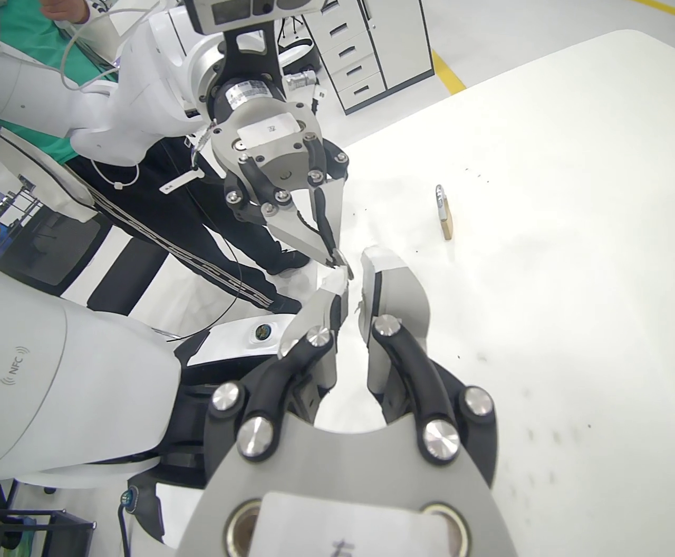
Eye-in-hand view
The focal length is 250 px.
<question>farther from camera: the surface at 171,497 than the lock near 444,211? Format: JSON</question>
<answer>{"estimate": true}</answer>
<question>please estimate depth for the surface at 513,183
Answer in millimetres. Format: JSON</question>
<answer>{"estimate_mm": 300}</answer>
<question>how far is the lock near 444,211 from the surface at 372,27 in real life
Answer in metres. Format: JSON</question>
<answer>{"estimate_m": 2.271}</answer>
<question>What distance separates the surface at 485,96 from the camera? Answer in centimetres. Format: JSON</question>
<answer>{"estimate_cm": 40.5}</answer>
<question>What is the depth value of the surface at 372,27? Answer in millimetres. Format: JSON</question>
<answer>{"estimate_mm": 1768}</answer>
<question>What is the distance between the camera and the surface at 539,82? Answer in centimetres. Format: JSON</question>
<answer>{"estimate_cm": 36.7}</answer>
